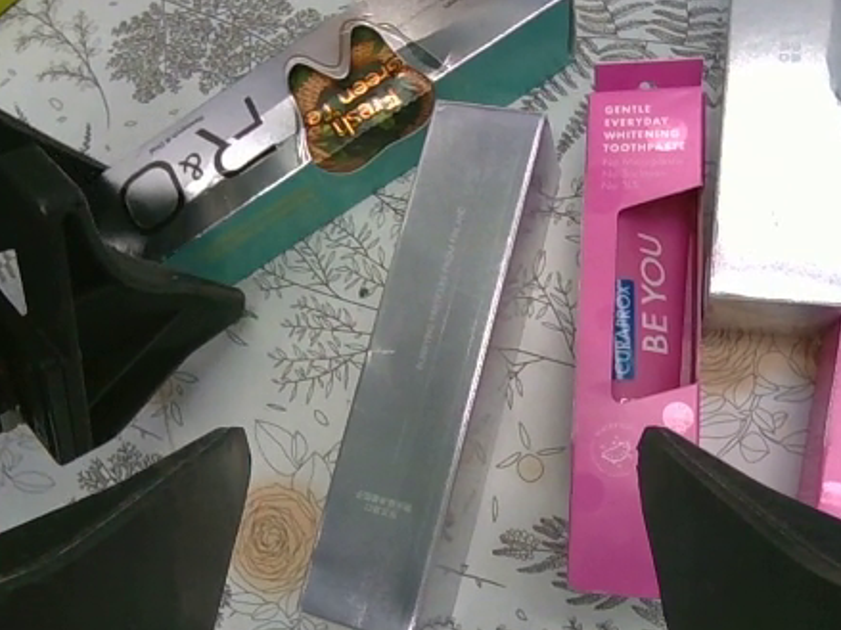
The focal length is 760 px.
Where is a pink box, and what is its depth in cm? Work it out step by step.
Position in the image: (640, 288)
Edge pixels: (628, 594), (649, 62)
Span in the image = sqrt((649 - 628)^2 + (594 - 62)^2) = 532 px
Actual span: about 17.2 cm
Depth = focal length * actual span / span in the image = 760 * 17.2 / 532 = 24.6 cm
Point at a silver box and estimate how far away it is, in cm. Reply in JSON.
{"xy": [784, 205], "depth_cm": 21.5}
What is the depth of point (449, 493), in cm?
22.1
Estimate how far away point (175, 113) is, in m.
0.324
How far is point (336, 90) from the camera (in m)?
0.260
